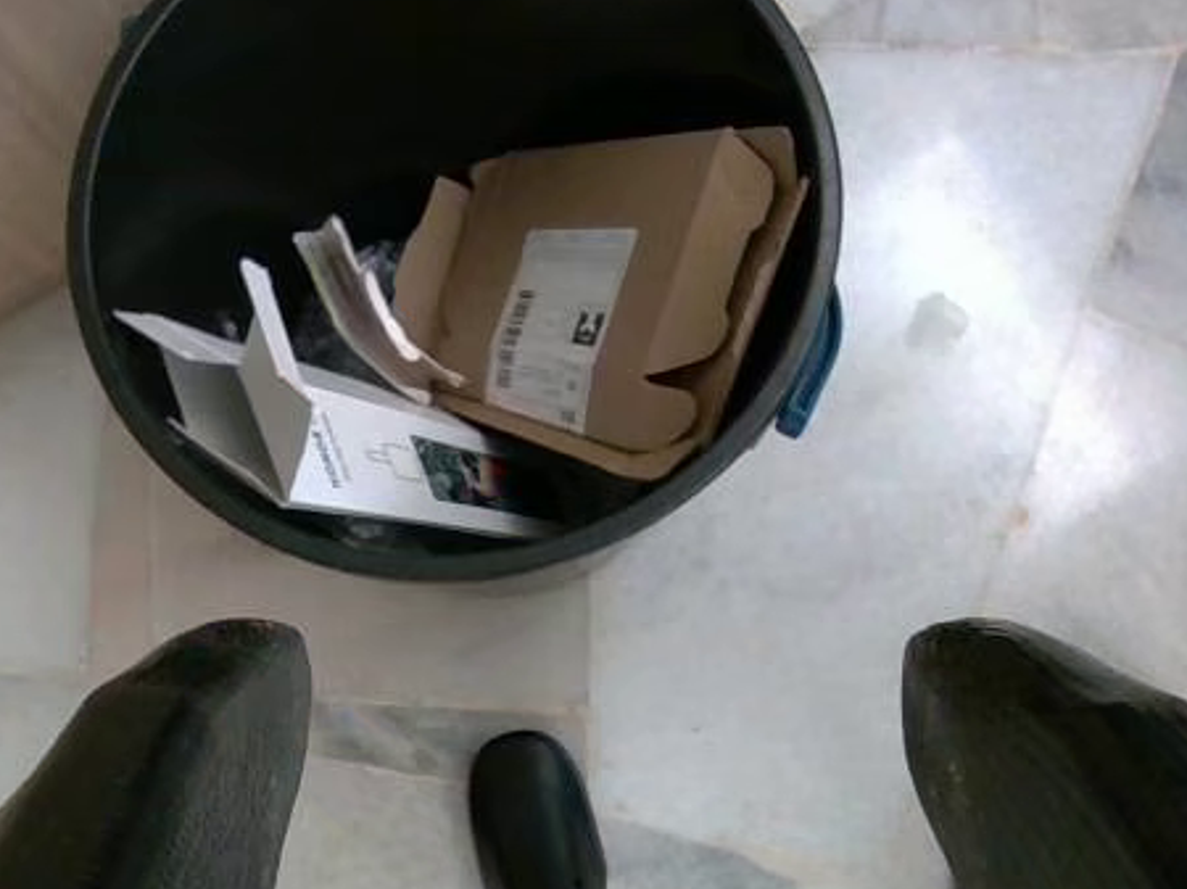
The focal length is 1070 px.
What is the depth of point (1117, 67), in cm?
70.4
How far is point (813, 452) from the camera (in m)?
0.67
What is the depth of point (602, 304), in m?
0.49
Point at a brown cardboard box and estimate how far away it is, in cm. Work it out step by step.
Location: (589, 283)
Endpoints: (524, 437), (636, 141)
Span in the image = sqrt((636 - 524)**2 + (437 - 141)**2) = 316 px
Real span ~ 14.3 cm
Distance from the camera = focal length * real span / span in the image = 1070 * 14.3 / 316 = 48.4 cm
